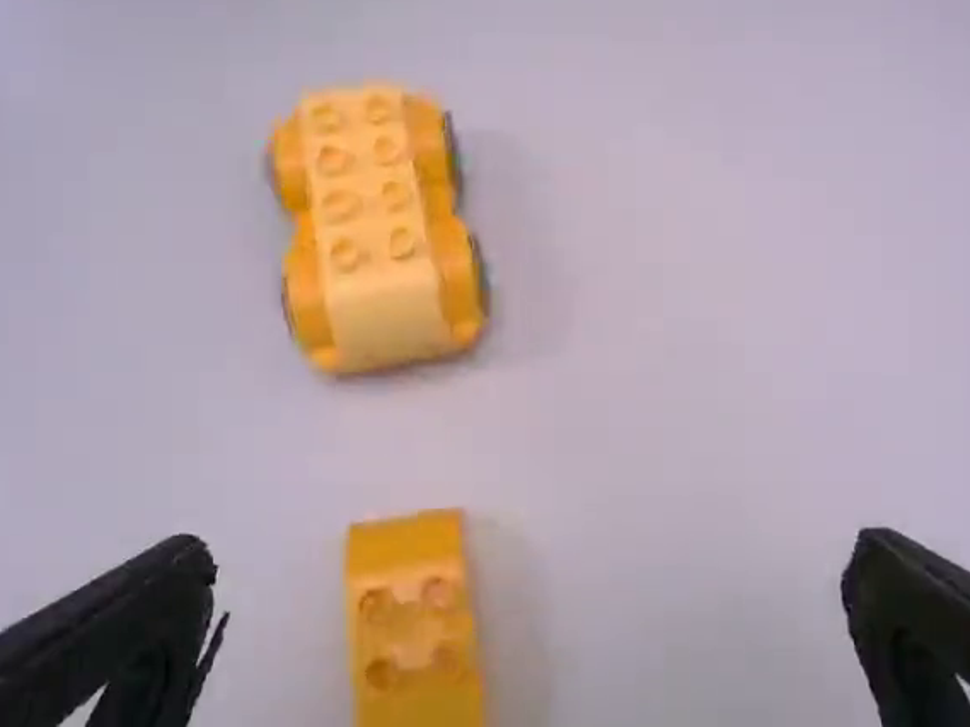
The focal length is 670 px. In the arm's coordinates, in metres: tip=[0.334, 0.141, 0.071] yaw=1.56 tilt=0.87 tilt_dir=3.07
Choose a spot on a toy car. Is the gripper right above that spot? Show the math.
Toy car: at (377, 222)
Where the gripper would land: (509, 599)
Error right in the image ~ -0.041 m
Error up in the image ~ 0.103 m
Image right, in the arm's axes = (cos(yaw), sin(yaw)) = (cos(1.56), sin(1.56)) = (0.011, 1.000)
Image up, in the arm's axes = (-sin(yaw), cos(yaw)) = (-1.000, 0.011)
Move = error right * image right + error up * image up = -0.041 * (0.011, 1.000) + 0.103 * (-1.000, 0.011) = (-0.103, -0.040) m
New position = tip + move = (0.334, 0.141) + (-0.103, -0.040) = (0.231, 0.101) m
Distance to move = sqrt((-0.103)**2 + (-0.040)**2) = 0.110 m
Lined up (within 0.02 m)? 0.110 >= 0.02, so no
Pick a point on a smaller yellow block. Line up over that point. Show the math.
Smaller yellow block: at (413, 618)
Where the gripper would land: (509, 599)
Error right in the image ~ -0.024 m
Error up in the image ~ -0.005 m
Image right, in the arm's axes = (cos(yaw), sin(yaw)) = (cos(1.56), sin(1.56)) = (0.011, 1.000)
Image up, in the arm's axes = (-sin(yaw), cos(yaw)) = (-1.000, 0.011)
Move = error right * image right + error up * image up = -0.024 * (0.011, 1.000) + (-0.005) * (-1.000, 0.011) = (0.005, -0.024) m
New position = tip + move = (0.334, 0.141) + (0.005, -0.024) = (0.339, 0.117) m
Distance to move = sqrt(0.005**2 + (-0.024)**2) = 0.025 m
Lined up to begin with (within 0.02 m)? 0.025 >= 0.02, so no
